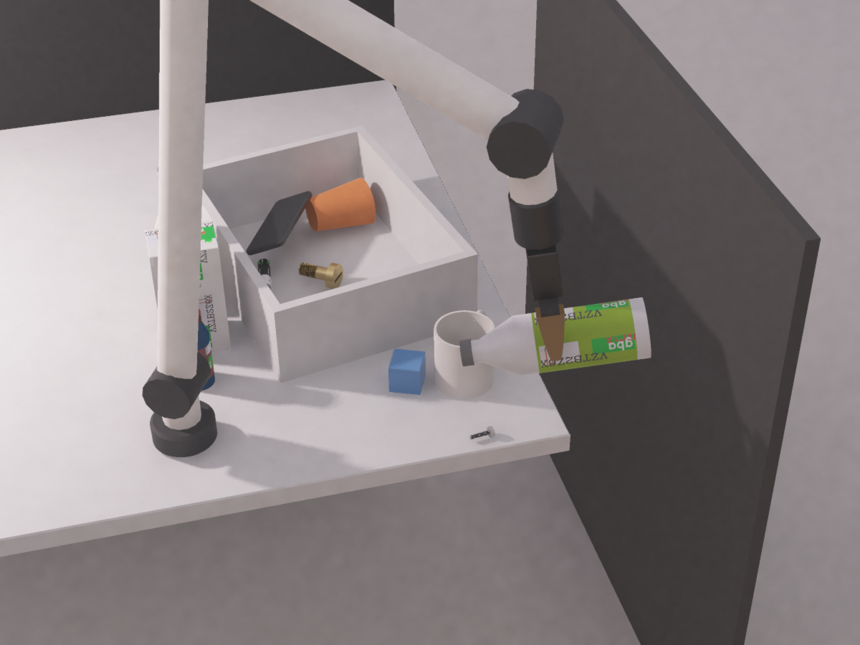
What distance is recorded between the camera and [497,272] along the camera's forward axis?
141.45 inches

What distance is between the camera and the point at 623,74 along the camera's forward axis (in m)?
2.241

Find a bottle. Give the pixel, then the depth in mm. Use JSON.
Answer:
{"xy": [581, 342], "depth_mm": 1547}

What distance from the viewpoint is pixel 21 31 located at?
7.826ft

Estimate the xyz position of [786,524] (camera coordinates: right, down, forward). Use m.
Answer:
(0.725, 0.412, 2.878)

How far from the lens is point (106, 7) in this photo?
7.869ft

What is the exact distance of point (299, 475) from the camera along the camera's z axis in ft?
5.834

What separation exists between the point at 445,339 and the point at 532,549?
102.9 cm

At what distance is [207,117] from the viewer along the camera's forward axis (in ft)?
8.232

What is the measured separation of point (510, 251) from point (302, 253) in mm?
1560

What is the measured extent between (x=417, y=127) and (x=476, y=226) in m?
0.559

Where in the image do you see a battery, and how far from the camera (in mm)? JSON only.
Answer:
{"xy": [265, 271], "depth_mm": 2096}

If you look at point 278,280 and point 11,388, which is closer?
point 11,388

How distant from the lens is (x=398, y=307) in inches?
76.43

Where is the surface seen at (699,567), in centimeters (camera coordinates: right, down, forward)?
(43.2, 39.2, 226.6)

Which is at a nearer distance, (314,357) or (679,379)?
(314,357)

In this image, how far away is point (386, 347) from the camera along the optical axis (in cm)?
197.2

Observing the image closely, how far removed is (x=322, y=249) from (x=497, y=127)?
838 millimetres

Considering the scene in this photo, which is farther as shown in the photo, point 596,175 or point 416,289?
point 596,175
